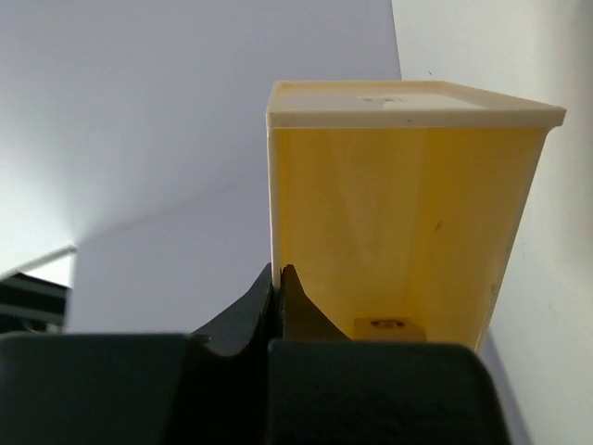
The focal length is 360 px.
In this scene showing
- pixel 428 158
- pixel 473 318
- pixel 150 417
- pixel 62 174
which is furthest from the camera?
pixel 62 174

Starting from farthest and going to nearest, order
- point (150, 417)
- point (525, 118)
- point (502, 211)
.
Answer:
point (502, 211)
point (525, 118)
point (150, 417)

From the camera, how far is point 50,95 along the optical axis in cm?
49.7

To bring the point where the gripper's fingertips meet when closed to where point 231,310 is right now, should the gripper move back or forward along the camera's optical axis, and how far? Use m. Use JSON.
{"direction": "back", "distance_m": 0.056}

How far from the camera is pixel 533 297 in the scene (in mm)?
270

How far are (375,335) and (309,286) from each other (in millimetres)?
46

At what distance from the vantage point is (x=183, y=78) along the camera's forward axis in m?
0.533

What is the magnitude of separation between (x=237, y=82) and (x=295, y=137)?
1.455 ft

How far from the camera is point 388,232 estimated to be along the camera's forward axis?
0.192 meters

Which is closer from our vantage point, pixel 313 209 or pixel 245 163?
pixel 313 209

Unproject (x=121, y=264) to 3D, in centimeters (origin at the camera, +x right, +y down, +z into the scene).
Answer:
(-36.3, 8.3, 75.6)

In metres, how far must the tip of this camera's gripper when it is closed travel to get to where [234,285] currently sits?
0.554

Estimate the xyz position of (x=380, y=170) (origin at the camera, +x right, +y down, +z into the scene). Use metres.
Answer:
(0.042, -0.027, 0.178)

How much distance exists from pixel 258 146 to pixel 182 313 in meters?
0.348

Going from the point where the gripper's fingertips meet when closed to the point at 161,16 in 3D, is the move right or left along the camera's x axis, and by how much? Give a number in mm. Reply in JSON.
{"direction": "left", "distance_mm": 161}

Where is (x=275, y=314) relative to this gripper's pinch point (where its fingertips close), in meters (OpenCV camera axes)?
(0.001, 0.005, -0.059)

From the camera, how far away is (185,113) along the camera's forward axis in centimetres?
58.7

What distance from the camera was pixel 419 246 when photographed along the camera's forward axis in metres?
0.189

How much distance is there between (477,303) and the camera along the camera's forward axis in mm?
146

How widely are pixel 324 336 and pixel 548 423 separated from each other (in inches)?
14.51

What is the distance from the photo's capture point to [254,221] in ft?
2.392

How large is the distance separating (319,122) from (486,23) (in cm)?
18.5

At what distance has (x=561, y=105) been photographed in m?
0.159

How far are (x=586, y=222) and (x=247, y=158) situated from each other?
23.96 inches

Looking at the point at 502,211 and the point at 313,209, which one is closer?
the point at 502,211

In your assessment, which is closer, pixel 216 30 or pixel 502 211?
pixel 502 211

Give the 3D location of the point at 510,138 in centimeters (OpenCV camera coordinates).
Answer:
(7.1, -2.9, 11.9)
